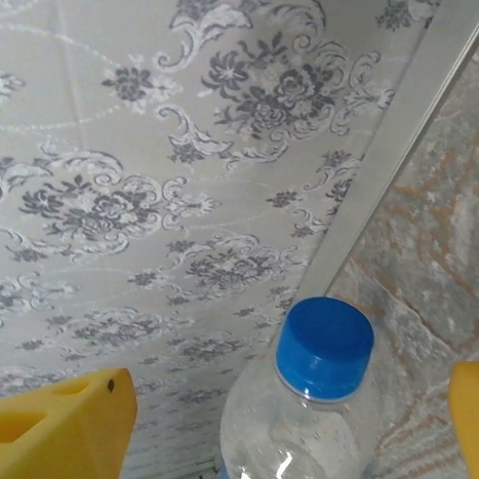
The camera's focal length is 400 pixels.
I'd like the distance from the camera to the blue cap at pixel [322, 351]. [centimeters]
About 11.9 centimeters from the camera.

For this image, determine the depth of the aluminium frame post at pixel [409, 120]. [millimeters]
140 millimeters or so.

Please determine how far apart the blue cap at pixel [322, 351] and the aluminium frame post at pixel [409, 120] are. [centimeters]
My estimate is 8.4 centimeters.

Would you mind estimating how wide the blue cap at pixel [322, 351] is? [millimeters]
Best guess: 29 millimeters.

